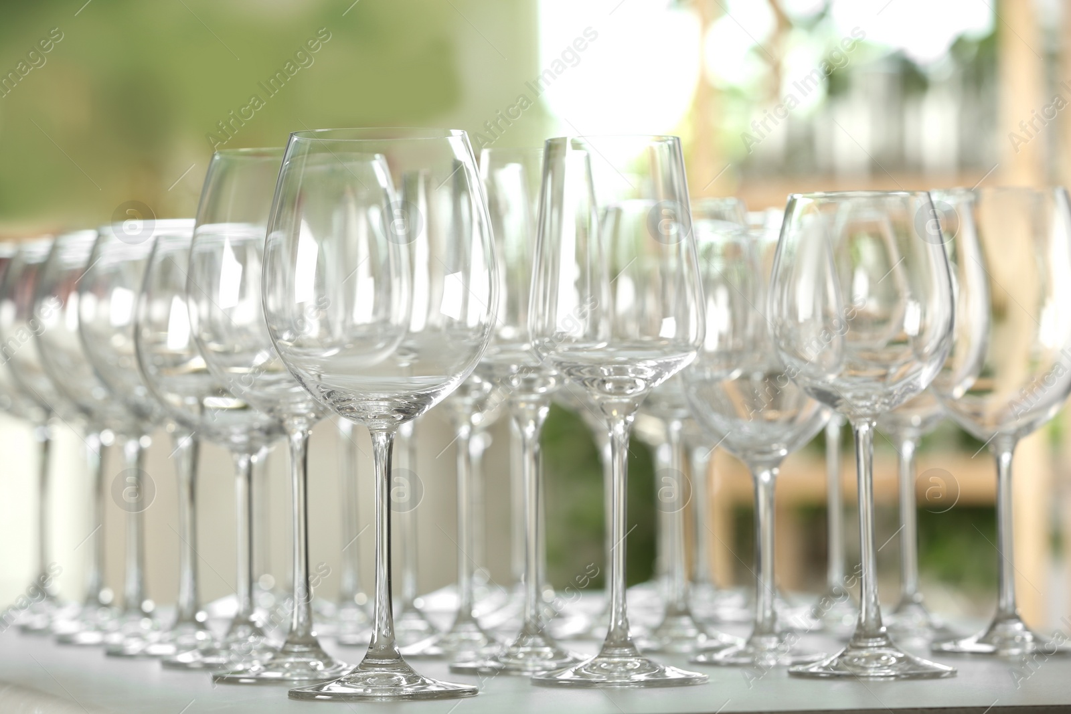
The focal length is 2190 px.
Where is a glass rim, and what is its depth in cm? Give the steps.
Location: (378, 133)
Opposite edges: (290, 135), (466, 133)
Size in the image = √((466 − 290)² + (135 − 133)²) = 176 px
Physical size ≈ 7.1 cm
Depth = focal length × physical size ÷ size in the image = 2190 × 7.1 ÷ 176 = 88.3 cm
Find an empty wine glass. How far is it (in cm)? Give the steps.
Location: (379, 317)
Opposite edges: (379, 133), (383, 698)
Size in the image = √((383 − 379)² + (698 − 133)²) = 565 px
Physical size ≈ 22.3 cm
Depth = focal length × physical size ÷ size in the image = 2190 × 22.3 ÷ 565 = 86.4 cm
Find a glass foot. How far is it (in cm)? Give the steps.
Location: (383, 685)
Opposite edges: (290, 690), (474, 687)
Size in the image = √((474 − 290)² + (690 − 687)²) = 184 px
Physical size ≈ 7.2 cm
Depth = focal length × physical size ÷ size in the image = 2190 × 7.2 ÷ 184 = 85.7 cm
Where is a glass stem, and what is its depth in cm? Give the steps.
Location: (619, 531)
Opposite edges: (617, 653), (619, 409)
Size in the image = √((619 − 617)² + (653 − 409)²) = 244 px
Physical size ≈ 10.1 cm
Depth = focal length × physical size ÷ size in the image = 2190 × 10.1 ÷ 244 = 90.7 cm
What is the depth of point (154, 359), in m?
1.009
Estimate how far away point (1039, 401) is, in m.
1.014
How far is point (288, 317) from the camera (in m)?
0.857
